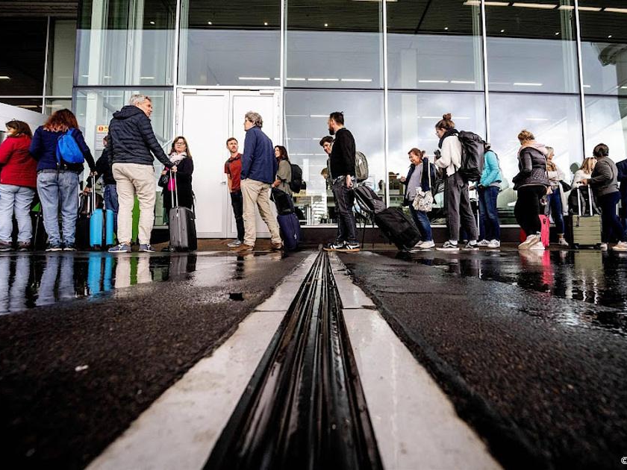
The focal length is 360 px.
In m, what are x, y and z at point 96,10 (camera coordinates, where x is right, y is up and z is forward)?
(-5.55, 5.74, 9.10)

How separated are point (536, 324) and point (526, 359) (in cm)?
37

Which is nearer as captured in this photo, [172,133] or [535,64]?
[172,133]

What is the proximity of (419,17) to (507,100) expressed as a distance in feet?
11.9

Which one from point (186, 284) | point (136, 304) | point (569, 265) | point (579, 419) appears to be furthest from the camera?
point (569, 265)

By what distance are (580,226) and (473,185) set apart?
1.98 meters

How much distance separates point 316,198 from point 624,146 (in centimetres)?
893

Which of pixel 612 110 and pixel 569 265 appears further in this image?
pixel 612 110

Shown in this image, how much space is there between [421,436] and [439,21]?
12.8m

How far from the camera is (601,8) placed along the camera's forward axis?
10484 mm

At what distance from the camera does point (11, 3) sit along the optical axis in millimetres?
10985

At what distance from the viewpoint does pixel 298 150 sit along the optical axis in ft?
36.4

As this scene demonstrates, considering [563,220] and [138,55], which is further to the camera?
[138,55]

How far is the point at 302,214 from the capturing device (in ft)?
29.8

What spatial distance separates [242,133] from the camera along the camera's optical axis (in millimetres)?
8770

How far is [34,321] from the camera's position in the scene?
39.4 inches

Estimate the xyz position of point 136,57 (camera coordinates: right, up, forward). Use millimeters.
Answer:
(-4508, 4546, 9095)

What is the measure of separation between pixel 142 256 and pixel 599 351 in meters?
4.15

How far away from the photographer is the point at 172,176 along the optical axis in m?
5.65

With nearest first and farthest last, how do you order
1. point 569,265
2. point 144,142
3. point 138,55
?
point 569,265, point 144,142, point 138,55

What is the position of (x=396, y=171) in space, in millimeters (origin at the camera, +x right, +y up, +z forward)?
(2213, 1681, 9530)

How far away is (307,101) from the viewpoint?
9577 millimetres

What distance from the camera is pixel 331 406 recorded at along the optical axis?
1.60 feet
